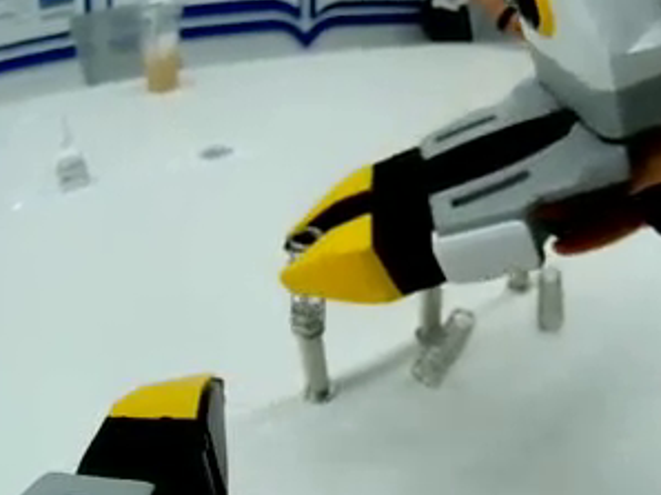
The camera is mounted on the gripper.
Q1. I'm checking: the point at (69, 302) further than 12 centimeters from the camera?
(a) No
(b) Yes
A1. b

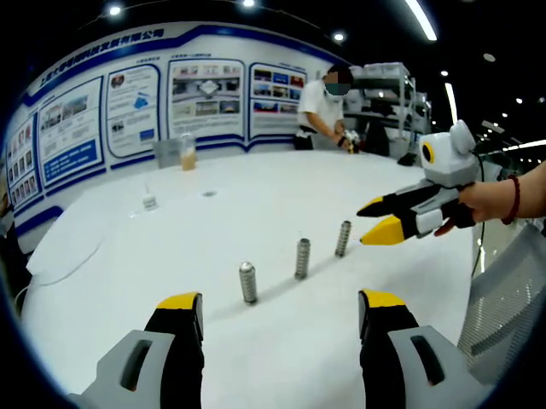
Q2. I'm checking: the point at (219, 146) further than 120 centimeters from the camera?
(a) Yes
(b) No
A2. a

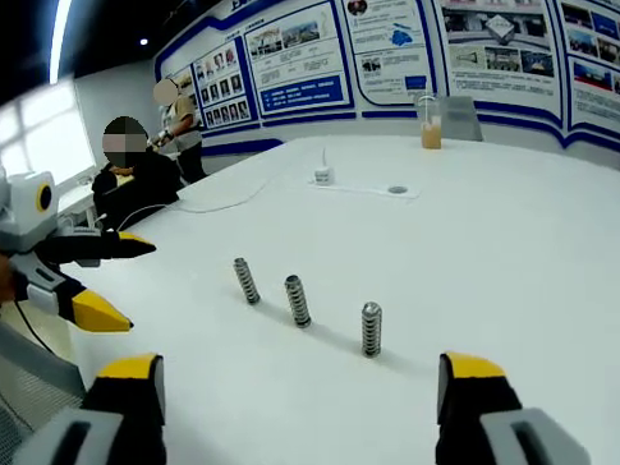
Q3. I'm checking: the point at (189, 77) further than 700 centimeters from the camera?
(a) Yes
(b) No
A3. b

